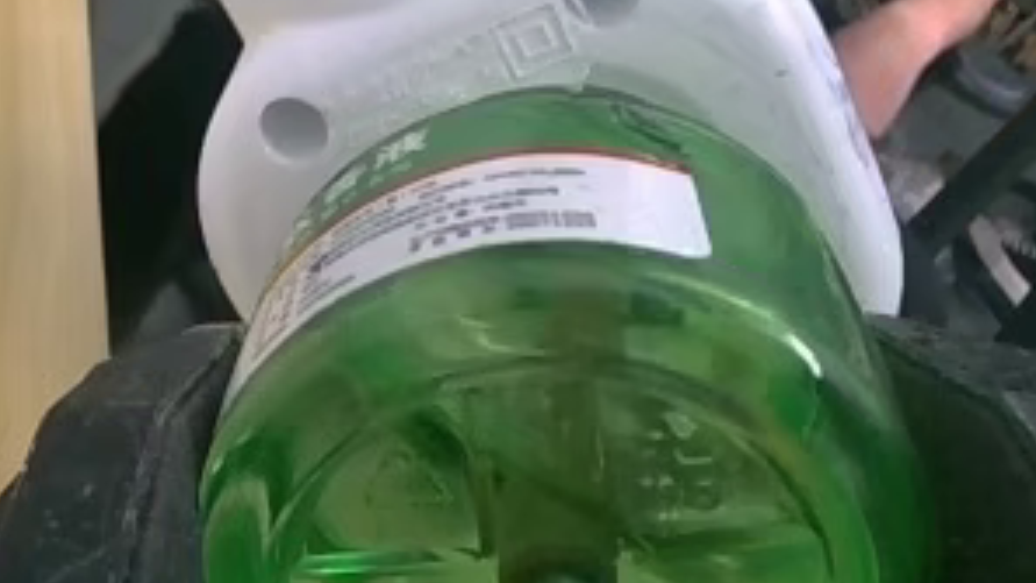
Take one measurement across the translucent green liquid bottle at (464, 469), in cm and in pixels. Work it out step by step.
True span ≈ 4.1 cm
Opposite edges: (202, 481), (910, 451)
Apparent span = √((910 - 202)² + (481 - 451)²) = 709 px
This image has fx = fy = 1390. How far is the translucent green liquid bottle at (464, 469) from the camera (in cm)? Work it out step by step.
Distance from the camera = focal length · true span / apparent span = 1390 · 4.1 / 709 = 8.0 cm
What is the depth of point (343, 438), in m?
0.081
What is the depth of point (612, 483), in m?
0.080
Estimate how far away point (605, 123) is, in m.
0.101
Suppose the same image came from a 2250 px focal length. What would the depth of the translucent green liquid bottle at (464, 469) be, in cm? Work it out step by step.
Distance from the camera = focal length · true span / apparent span = 2250 · 4.1 / 709 = 13.0 cm
